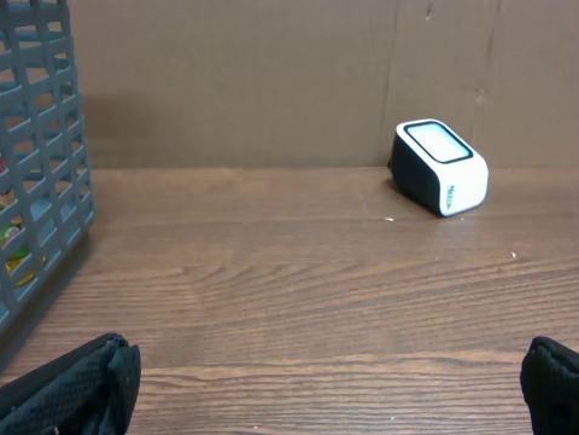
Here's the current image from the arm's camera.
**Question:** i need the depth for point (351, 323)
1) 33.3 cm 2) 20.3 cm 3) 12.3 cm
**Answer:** 1)

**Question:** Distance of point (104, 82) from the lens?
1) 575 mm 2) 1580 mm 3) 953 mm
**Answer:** 1)

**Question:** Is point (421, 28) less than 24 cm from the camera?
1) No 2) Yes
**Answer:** 1)

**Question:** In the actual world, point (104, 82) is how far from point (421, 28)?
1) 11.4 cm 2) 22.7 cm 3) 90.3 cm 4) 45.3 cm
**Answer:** 4)

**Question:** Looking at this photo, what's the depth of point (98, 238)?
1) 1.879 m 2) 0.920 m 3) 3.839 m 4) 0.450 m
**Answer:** 4)

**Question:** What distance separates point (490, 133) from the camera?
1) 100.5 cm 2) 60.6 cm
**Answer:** 2)

